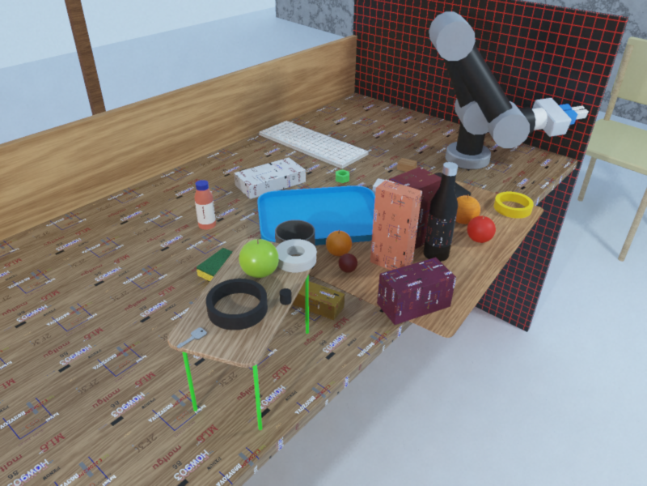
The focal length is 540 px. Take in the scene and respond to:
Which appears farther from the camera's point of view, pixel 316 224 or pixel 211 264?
pixel 316 224

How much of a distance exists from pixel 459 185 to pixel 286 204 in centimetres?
49.3

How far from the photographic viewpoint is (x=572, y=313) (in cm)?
220.5

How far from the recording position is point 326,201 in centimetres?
146.0

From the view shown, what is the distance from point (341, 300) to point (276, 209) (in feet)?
1.372

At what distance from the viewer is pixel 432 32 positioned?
1.475 m

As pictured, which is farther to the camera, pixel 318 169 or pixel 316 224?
pixel 318 169

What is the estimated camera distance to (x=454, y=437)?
172.0cm

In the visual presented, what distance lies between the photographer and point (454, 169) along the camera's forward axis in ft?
3.716

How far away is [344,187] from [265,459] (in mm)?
821

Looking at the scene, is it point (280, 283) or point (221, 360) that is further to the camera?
point (280, 283)

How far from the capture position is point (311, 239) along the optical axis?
1174mm

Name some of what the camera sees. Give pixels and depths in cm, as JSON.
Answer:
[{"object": "box", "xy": [395, 224], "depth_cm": 115.1}, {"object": "cap", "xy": [285, 296], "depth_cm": 84.6}, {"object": "tray", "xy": [319, 211], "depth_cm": 141.6}]

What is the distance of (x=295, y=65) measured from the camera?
1843 millimetres

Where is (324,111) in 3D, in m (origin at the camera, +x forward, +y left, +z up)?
(1.994, -0.004, 0.483)

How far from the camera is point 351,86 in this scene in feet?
6.983

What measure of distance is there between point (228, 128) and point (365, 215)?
595mm

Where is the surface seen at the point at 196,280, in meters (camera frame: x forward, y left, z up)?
(1.186, 0.278, -0.082)
